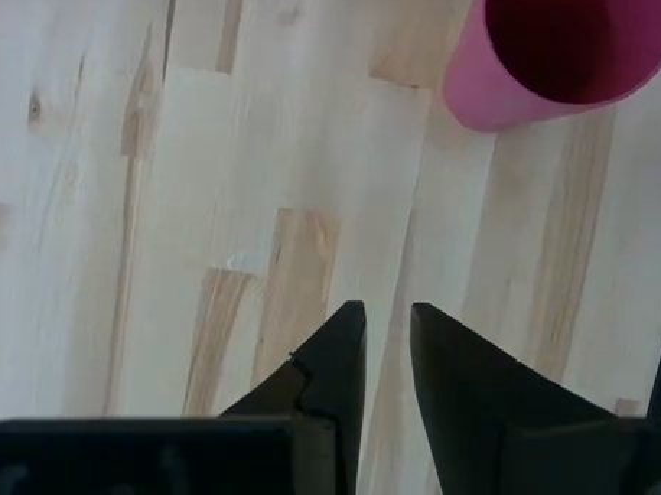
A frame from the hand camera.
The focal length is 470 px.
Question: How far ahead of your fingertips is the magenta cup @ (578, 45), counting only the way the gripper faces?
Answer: 6.2 inches

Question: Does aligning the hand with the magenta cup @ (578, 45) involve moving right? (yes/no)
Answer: yes

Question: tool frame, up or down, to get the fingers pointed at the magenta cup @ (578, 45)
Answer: up

